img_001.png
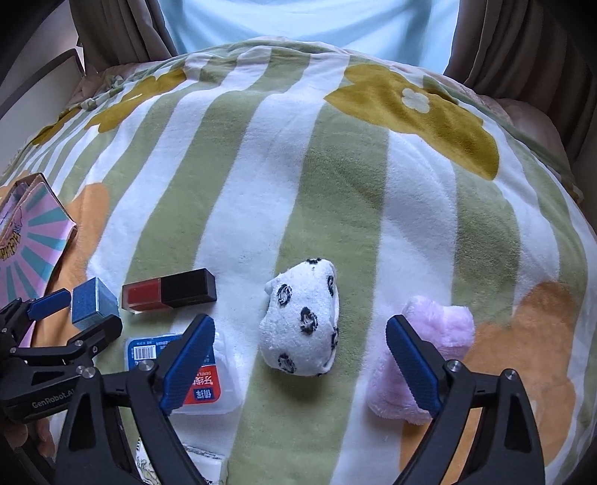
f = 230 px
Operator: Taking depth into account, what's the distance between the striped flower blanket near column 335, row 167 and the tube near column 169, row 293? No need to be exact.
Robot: It comes to 17 centimetres.
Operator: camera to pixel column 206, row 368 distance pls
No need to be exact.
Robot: Roughly 11 centimetres from the viewpoint.
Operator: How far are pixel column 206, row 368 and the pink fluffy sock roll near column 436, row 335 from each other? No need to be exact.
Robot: They're about 13 centimetres apart.
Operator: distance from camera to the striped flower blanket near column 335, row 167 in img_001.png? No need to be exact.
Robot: The depth is 18 centimetres.
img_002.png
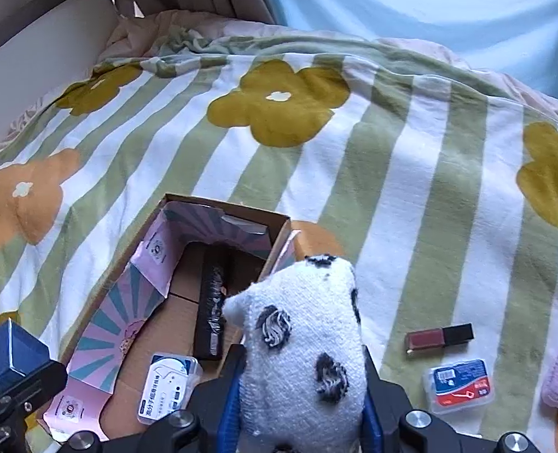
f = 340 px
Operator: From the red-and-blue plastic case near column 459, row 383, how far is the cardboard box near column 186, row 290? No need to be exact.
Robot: Close to 36 centimetres.
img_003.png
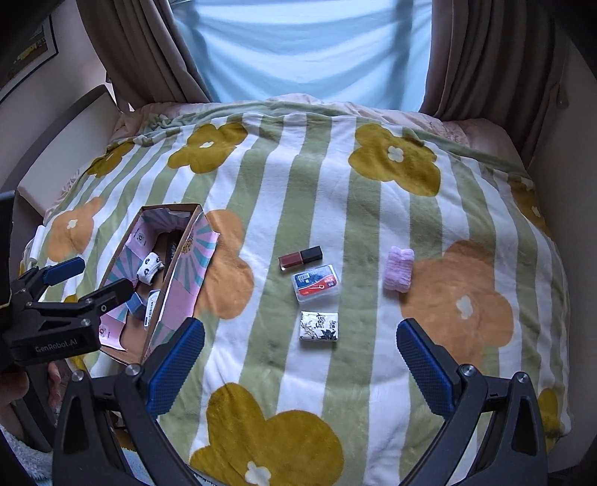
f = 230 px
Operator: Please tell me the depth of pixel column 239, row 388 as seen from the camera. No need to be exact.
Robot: 31 centimetres from the camera.
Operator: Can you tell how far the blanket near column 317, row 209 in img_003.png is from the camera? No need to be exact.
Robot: Looks like 48 centimetres.
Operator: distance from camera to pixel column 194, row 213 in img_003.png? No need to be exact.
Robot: About 39 centimetres from the camera.
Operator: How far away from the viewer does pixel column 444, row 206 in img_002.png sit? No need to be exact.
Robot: Depth: 42 centimetres.
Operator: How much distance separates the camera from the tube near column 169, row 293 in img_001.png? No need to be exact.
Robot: About 15 centimetres from the camera.
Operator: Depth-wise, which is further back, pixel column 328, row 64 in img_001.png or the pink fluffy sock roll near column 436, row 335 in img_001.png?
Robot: That's pixel column 328, row 64 in img_001.png.
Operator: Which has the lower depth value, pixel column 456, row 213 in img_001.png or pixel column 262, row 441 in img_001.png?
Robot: Should be pixel column 262, row 441 in img_001.png.
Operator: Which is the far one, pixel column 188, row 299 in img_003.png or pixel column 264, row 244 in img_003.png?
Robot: Pixel column 264, row 244 in img_003.png is further.
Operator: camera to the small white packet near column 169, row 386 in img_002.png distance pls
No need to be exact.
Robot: That's 32 centimetres.
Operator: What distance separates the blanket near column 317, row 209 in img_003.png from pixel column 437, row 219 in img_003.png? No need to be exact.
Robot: I'd say 26 centimetres.
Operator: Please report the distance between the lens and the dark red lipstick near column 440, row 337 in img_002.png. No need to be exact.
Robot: It's about 34 centimetres away.
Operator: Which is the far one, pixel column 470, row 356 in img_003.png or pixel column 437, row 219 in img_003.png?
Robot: Looks like pixel column 437, row 219 in img_003.png.
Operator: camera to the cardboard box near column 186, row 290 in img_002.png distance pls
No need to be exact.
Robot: 43 centimetres, roughly.
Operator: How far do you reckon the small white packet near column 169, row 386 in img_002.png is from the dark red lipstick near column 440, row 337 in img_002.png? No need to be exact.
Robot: approx 31 centimetres
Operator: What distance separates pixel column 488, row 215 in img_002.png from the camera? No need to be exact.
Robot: Estimated at 39 centimetres.
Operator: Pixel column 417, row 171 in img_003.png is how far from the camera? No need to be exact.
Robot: That's 49 centimetres.
